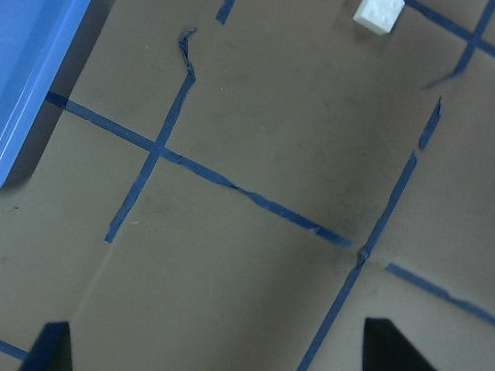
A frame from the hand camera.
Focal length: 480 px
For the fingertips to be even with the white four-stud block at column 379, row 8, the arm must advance 30.4 cm.
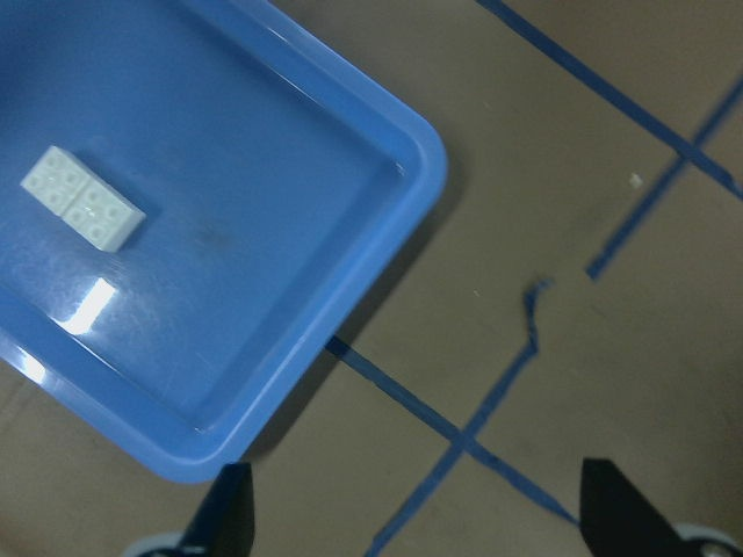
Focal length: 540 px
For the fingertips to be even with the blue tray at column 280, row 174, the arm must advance 19.6 cm.
